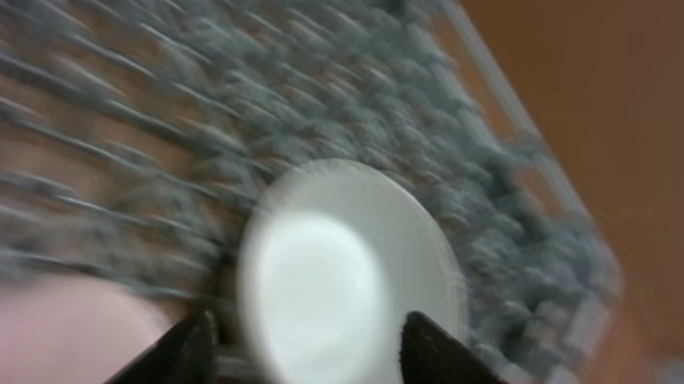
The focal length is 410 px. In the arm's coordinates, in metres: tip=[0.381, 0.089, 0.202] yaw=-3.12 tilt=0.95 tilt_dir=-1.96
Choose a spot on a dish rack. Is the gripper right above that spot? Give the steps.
Dish rack: pixel (131, 86)
Going straight down, the gripper lands at: (155, 349)
Offset right in the image ≈ -0.046 m
Offset up in the image ≈ 0.176 m
Image right, in the arm's axes = (cos(yaw), sin(yaw)) = (cos(-3.12), sin(-3.12)) = (-1.000, -0.022)
Image up, in the arm's axes = (-sin(yaw), cos(yaw)) = (0.022, -1.000)
Move = offset right × image right + offset up × image up = -0.046 × (-1.000, -0.022) + 0.176 × (0.022, -1.000) = (0.050, -0.175) m
Target = tip + move = (0.381, 0.089) + (0.050, -0.175) = (0.431, -0.086) m
Length of the move = √(0.050² + (-0.175)²) = 0.182 m
Lined up (within 0.02 m)? 0.182 ≥ 0.02, so no
